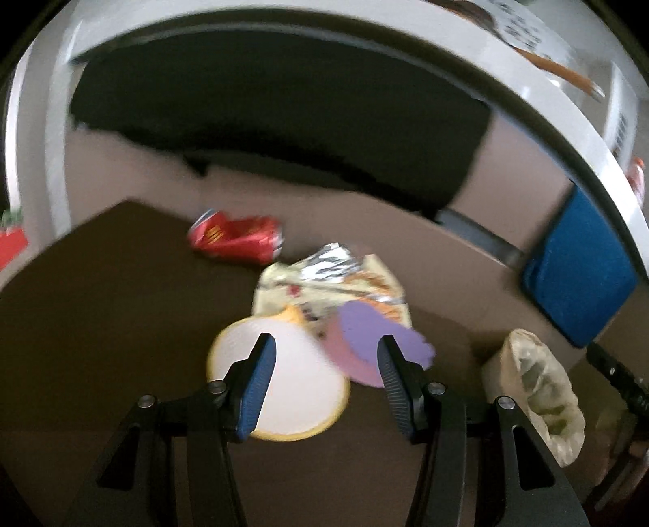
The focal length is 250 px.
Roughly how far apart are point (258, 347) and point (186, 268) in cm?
19.1

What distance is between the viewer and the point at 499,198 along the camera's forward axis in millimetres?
232

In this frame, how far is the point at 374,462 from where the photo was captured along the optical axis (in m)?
0.15

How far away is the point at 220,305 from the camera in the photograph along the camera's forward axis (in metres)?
0.23

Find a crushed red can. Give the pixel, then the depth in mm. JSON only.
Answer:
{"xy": [235, 239], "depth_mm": 253}

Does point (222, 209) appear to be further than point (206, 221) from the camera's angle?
Yes

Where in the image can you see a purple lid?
(373, 341)

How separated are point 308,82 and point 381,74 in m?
0.07

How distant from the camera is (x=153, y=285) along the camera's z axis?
208 mm

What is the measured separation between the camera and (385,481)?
0.14 m

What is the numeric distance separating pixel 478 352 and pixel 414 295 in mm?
185

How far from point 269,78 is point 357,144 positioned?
4.56 inches

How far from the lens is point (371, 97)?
0.19 meters

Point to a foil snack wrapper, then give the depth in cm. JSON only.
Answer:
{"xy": [333, 280], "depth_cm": 28.7}

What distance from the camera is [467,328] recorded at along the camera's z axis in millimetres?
342

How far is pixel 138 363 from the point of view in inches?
5.73

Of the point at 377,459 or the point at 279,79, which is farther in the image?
the point at 279,79

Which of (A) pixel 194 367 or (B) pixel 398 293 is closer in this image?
(A) pixel 194 367

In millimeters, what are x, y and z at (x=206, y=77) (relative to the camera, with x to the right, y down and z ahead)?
(-132, -218, 188)

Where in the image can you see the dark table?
[102, 316]

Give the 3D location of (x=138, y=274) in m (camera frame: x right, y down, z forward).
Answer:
(-0.197, 0.001, 0.209)
